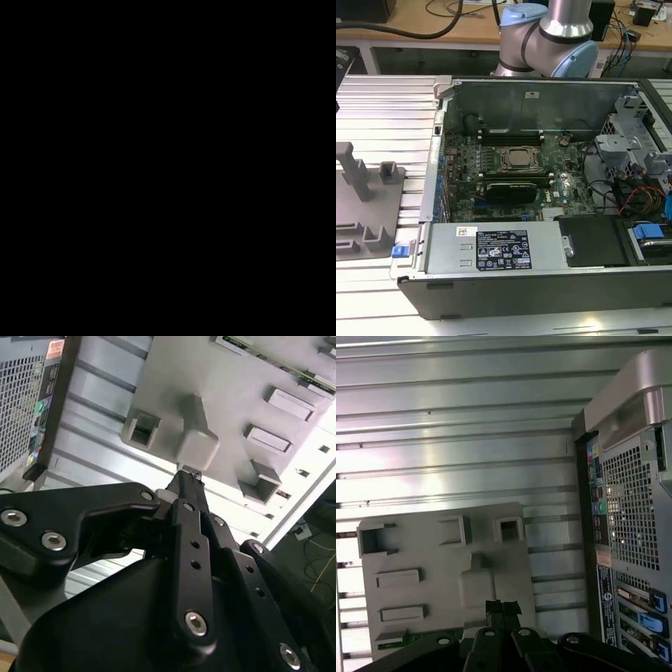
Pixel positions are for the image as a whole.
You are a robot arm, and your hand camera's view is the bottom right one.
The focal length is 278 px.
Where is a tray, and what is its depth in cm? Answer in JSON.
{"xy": [436, 566], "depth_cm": 36.0}
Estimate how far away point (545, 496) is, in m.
0.38
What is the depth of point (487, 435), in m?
0.38
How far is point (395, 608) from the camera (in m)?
0.35
